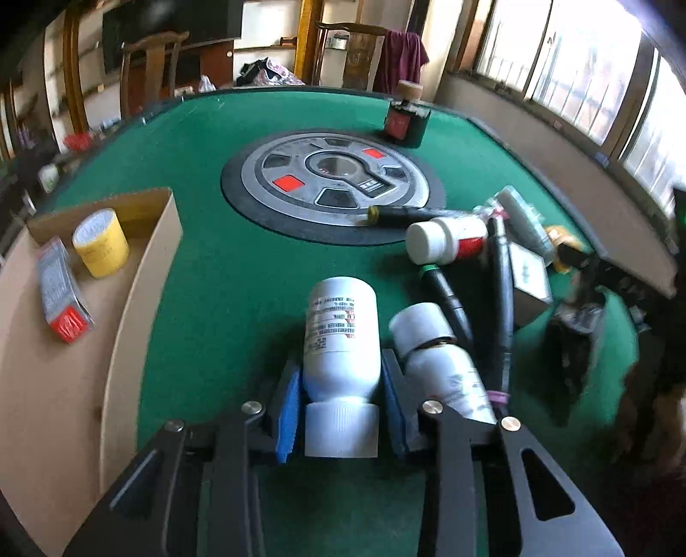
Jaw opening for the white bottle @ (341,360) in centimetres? Around 2.9 cm across.
